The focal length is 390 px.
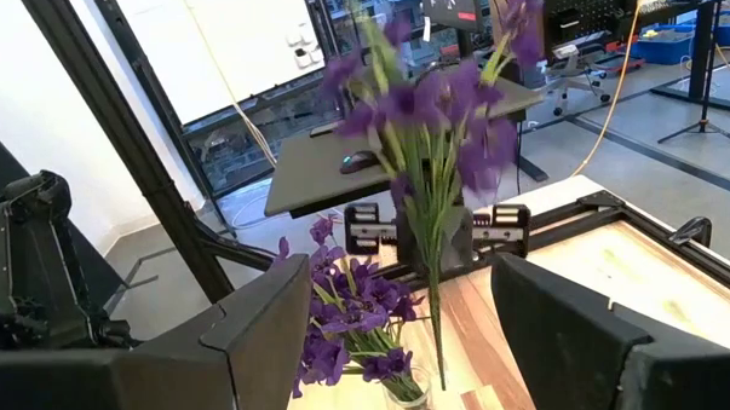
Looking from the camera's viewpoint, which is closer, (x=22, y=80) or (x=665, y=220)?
(x=665, y=220)

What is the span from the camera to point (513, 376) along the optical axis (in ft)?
1.72

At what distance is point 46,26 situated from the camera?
0.46 m

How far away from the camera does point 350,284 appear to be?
0.27m

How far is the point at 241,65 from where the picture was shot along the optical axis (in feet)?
9.01

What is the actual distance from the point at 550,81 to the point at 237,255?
138.38 inches

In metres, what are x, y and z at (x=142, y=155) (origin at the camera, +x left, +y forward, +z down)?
(0.307, 0.541, -0.068)

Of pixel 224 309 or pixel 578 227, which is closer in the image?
pixel 224 309

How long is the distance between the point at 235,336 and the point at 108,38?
364.6 cm

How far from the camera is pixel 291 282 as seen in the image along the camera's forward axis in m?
0.09

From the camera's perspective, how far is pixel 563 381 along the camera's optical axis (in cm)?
7.4

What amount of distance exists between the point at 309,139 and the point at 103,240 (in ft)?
8.96

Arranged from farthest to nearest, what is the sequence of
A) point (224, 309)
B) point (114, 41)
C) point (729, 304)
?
point (114, 41) > point (729, 304) > point (224, 309)

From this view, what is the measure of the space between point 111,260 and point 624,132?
4043mm

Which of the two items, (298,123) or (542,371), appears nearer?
(542,371)

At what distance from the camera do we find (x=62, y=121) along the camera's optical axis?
2.94 meters

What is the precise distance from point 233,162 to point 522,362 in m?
3.48

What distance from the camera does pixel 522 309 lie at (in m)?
0.09

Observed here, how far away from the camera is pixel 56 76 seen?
9.329 feet

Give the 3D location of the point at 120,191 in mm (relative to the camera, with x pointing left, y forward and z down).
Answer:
(2040, 3281, -112)

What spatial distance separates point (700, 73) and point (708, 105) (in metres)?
0.23

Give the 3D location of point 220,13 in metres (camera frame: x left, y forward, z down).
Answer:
(0.954, 2.588, -1.266)

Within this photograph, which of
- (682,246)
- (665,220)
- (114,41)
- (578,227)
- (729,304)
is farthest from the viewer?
(114,41)
